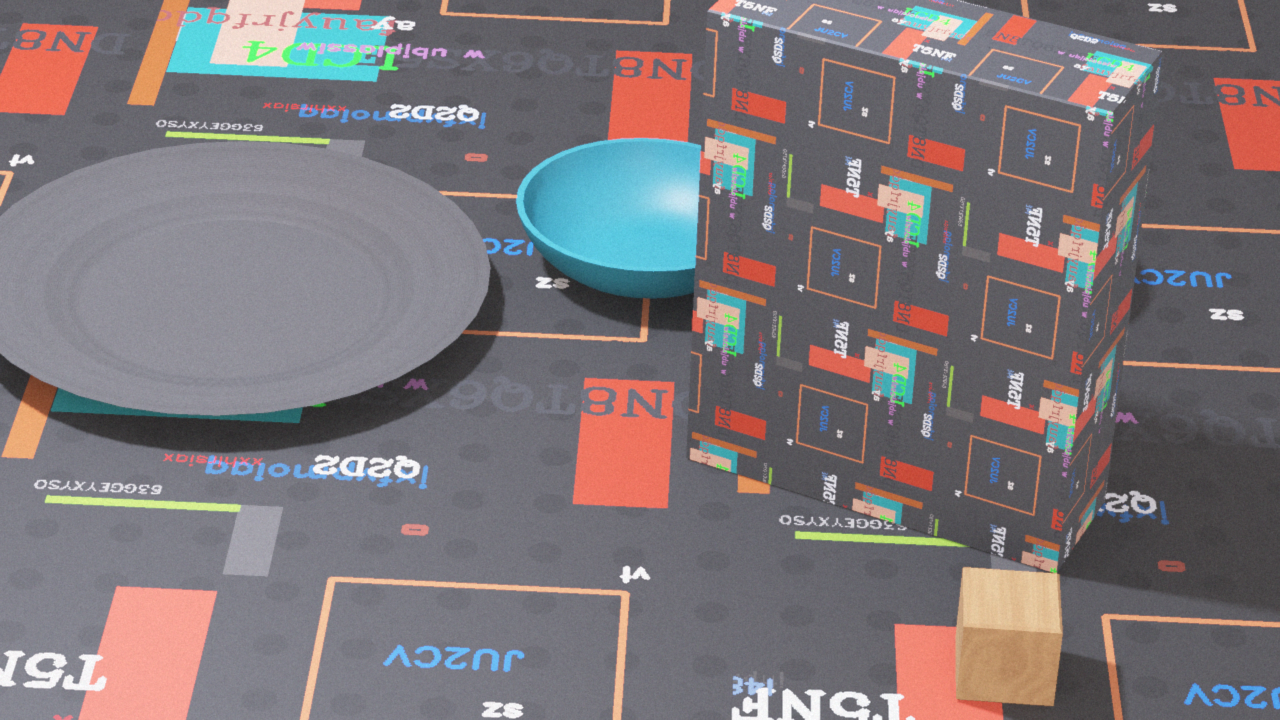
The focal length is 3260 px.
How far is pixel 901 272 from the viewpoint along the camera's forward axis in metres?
1.241

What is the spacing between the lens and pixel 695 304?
1.295 metres

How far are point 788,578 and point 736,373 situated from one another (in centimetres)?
8.8

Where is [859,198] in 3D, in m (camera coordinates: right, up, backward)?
(0.083, 0.061, -1.234)

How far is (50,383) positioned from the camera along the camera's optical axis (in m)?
1.337

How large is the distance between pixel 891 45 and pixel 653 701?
0.845ft

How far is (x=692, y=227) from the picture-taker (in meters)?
1.482

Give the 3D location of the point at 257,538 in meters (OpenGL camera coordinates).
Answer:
(-0.150, -0.070, -1.281)

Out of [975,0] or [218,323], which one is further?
[975,0]

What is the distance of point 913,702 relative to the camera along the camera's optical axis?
1.209 m

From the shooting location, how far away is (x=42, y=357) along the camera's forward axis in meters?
1.358

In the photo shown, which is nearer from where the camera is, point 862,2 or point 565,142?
point 862,2

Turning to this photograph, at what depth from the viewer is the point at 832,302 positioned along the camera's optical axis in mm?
1263

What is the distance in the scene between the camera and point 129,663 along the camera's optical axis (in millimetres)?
1214

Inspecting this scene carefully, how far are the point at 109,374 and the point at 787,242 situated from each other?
0.298 m

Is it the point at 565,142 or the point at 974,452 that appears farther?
the point at 565,142

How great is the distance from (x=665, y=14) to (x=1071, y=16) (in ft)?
0.688
